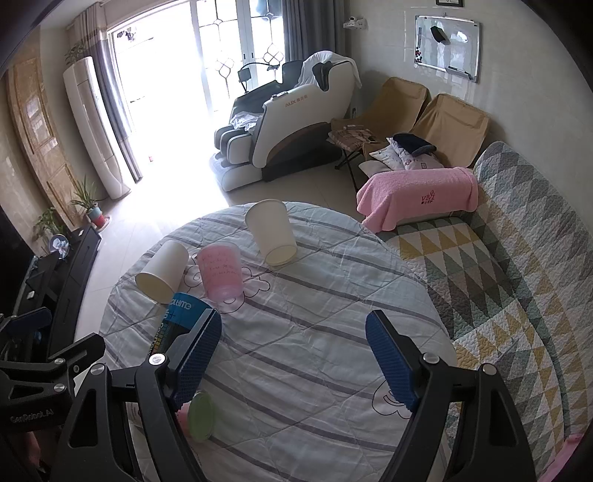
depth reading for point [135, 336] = 28 cm
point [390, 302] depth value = 31 cm
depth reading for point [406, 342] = 8 cm
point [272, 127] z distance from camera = 143 cm
